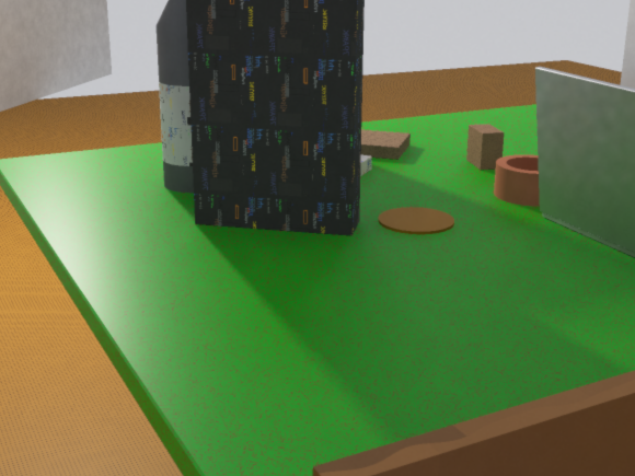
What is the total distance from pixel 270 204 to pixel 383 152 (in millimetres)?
401

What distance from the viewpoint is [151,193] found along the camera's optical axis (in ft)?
4.322

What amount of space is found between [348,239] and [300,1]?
11.64 inches

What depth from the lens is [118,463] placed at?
1945 mm

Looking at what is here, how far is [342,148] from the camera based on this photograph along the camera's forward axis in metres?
1.114

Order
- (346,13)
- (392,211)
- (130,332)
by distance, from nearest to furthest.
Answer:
1. (130,332)
2. (346,13)
3. (392,211)

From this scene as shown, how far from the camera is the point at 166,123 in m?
1.297

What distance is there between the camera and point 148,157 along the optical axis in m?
1.506

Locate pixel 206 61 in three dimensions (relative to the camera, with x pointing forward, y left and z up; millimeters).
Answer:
(1112, 136, 215)

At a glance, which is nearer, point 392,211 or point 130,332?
point 130,332

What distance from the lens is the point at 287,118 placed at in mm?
1115

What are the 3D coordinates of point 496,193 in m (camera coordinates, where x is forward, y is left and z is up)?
(1.311, -0.261, 0.066)

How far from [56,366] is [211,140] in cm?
139.5

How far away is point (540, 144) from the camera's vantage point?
1183 mm

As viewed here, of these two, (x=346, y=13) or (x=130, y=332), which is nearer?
(x=130, y=332)

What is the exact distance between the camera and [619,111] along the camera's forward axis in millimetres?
1031

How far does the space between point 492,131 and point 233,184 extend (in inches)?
19.15
